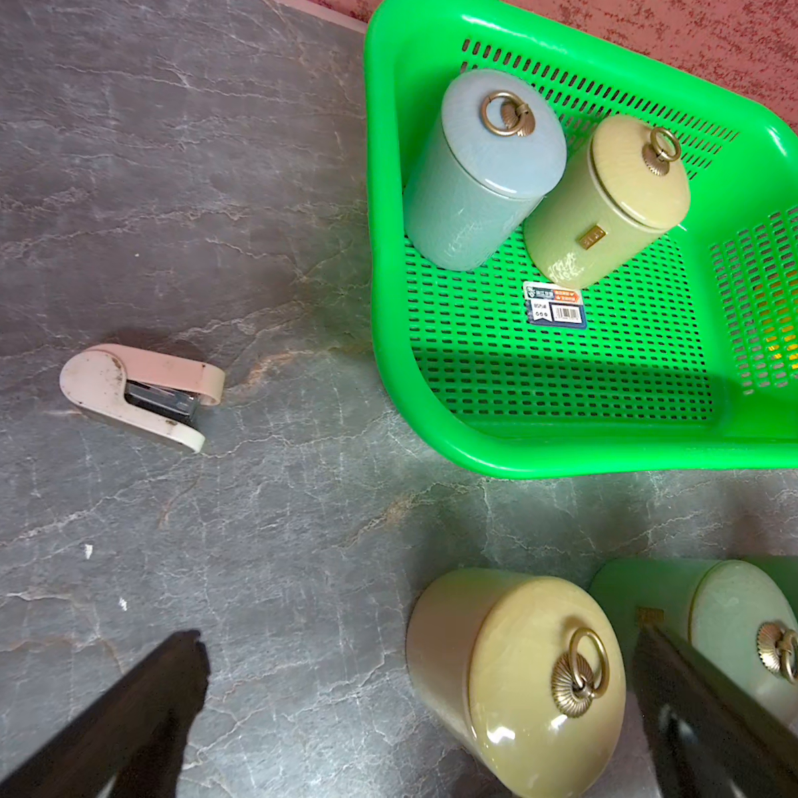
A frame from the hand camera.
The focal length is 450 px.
Operator: When the tan canister at (x=618, y=201) is pulled away from the pale blue canister at (x=493, y=159), which side of the tan canister at (x=618, y=201) goes first, left or right?
Robot: Right
Operator: Would the NumPy slice img[:, img.shape[1] // 2:] include the tan canister at (x=618, y=201)?
Robot: Yes
Operator: If a vertical crop line were drawn between the pink stapler at (x=143, y=389) and the label at (x=555, y=306), which side, right or left, should you keep to retain the pink stapler at (x=143, y=389)?
Robot: Left
Operator: If a bug swapped left and right in a detector, which object would it wrongly call the right one, the label at (x=555, y=306) or the pink stapler at (x=143, y=389)?
Robot: The pink stapler
Operator: If a depth image from this camera shows near things brighter, would the label at (x=555, y=306) appear darker than the pink stapler at (x=143, y=389)?
Robot: Yes
